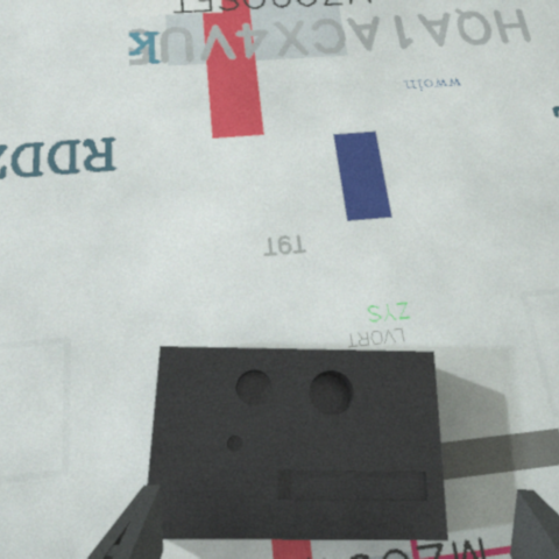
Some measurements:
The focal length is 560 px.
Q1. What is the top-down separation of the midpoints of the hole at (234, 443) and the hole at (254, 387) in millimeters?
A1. Approx. 22 mm.

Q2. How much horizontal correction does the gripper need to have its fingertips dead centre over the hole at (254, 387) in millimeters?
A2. Approx. 47 mm.

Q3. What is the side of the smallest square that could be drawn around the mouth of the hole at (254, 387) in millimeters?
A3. Approx. 14 mm.

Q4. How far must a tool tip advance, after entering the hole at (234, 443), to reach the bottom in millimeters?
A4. Approx. 4 mm.

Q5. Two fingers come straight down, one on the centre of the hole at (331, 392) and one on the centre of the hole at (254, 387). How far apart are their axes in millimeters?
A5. Approx. 30 mm.

